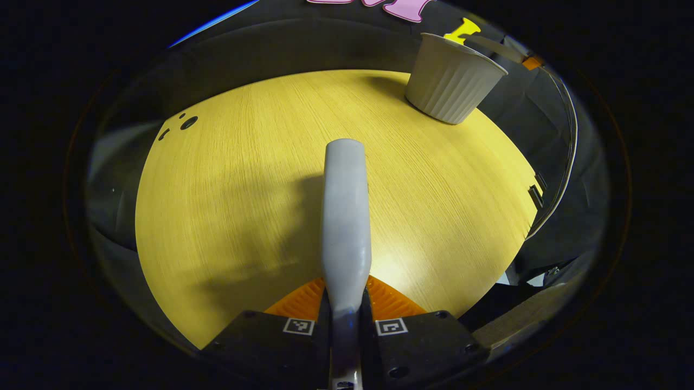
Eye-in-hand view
the white ribbed garbage bin at (452, 81) distance from lens = 211 mm
the grey broom at (346, 217) observed depth = 108 mm
direct distance the white ribbed garbage bin at (452, 81)–the surface at (263, 160) = 367 mm
depth to the surface at (263, 160) = 213 mm
distance between the surface at (375, 184) and the grey broom at (346, 217) = 124 mm
